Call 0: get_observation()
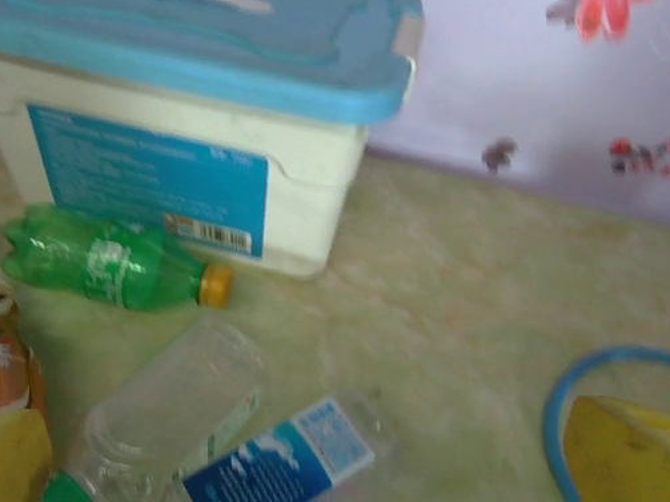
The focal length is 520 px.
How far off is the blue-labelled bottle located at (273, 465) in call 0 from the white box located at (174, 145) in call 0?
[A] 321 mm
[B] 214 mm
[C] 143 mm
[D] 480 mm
B
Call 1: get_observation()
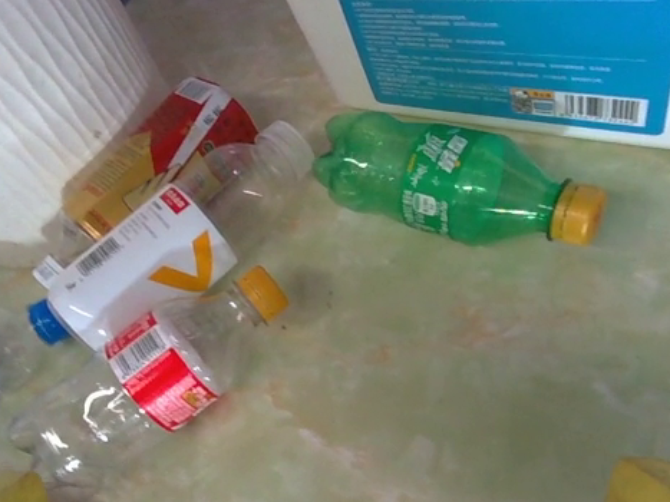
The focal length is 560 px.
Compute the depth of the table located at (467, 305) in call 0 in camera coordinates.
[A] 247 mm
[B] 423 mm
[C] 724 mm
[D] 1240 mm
B
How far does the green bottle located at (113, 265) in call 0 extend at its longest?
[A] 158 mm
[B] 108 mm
A
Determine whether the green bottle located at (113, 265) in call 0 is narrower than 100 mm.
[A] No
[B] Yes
B
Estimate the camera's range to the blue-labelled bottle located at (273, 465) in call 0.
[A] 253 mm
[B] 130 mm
A
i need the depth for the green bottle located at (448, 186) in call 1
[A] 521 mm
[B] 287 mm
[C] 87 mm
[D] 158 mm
B
